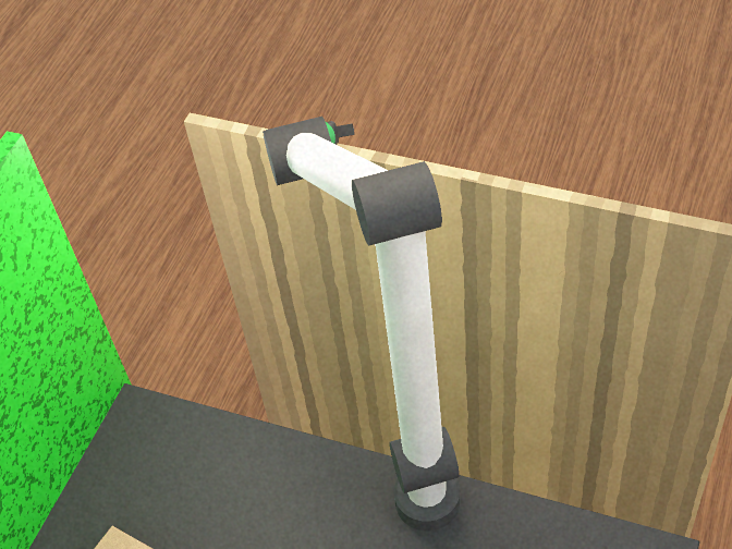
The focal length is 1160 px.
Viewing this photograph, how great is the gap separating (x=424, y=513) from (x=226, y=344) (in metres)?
1.465

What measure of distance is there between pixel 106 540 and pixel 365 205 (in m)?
0.665

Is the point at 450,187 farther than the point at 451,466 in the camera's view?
Yes

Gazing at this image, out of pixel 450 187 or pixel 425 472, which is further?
pixel 450 187

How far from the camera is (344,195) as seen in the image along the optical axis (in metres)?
1.170

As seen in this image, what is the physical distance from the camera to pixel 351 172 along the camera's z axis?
116.4 cm

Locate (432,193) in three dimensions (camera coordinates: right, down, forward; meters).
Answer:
(0.062, -0.075, 1.082)

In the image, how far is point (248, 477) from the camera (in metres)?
1.585

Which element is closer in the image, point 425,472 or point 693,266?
point 425,472

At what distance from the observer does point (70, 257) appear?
1.482 meters

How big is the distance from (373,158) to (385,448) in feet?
2.707

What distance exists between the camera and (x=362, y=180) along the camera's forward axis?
1094mm

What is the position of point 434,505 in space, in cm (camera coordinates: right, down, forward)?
(8.8, 29.8, 149.5)

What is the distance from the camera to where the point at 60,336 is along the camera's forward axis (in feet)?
4.927

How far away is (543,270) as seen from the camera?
67.23 inches

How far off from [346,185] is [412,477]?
1.411ft

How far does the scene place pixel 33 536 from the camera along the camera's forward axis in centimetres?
155.0

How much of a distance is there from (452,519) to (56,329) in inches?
22.18

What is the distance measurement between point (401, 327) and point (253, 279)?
82.2cm

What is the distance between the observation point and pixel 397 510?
1.525m

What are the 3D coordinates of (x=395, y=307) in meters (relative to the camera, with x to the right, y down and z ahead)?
(0.031, 0.034, 1.193)
